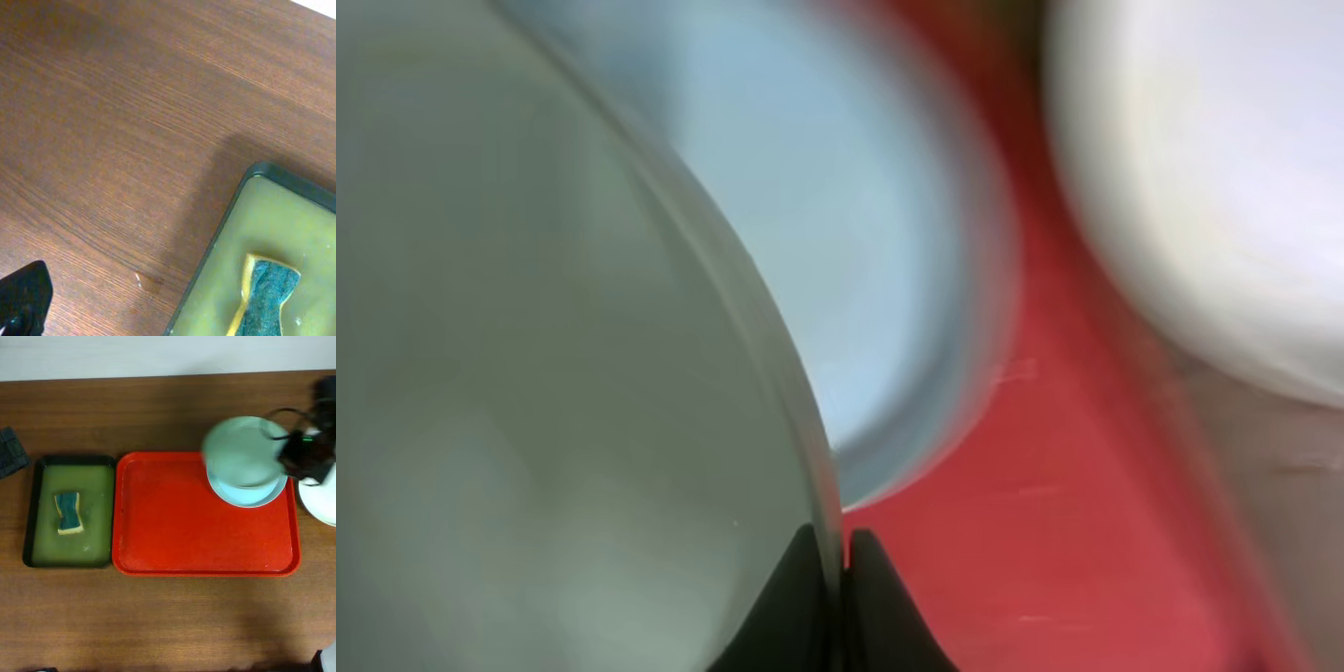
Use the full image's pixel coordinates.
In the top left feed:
The lateral correction needed for the blue-and-yellow sponge near (267,299) is to the right.
The fingertips would draw even with the blue-and-yellow sponge near (267,299) after a forward move of 15.4 cm.
To line up on the blue-and-yellow sponge near (267,299), the camera view shows the gripper should go down.
